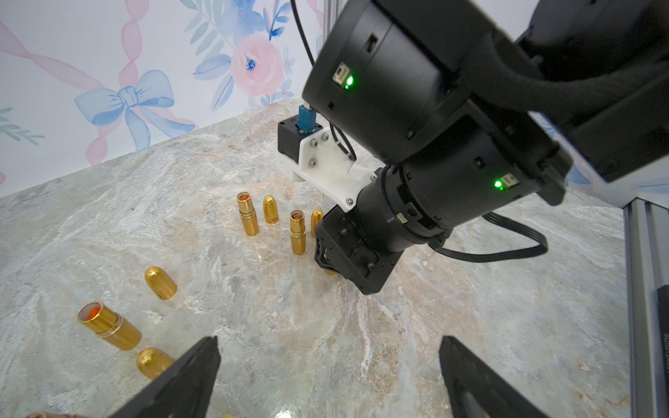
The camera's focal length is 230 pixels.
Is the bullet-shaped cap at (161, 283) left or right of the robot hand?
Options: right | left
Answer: left
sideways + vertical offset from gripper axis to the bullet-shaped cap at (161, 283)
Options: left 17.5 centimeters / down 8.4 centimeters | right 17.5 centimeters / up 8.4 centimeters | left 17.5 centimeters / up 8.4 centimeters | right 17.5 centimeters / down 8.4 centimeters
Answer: left 17.5 centimeters / down 8.4 centimeters
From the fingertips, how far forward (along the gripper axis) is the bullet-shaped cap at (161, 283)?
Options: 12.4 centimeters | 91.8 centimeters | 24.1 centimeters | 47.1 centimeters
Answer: 12.4 centimeters
